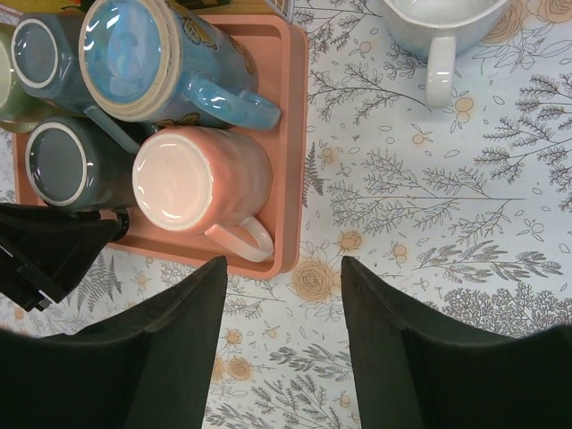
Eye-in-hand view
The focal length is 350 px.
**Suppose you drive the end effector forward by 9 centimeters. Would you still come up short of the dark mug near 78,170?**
yes

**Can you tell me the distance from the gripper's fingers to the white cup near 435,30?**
Measured at the fingertips, my distance to the white cup near 435,30 is 16.5 centimeters.

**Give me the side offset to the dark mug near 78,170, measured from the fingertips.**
To line the gripper up with the dark mug near 78,170, it needs to move 17.2 centimeters to the left.

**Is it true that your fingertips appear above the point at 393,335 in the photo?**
Yes.

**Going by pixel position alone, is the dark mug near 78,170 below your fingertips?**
No.

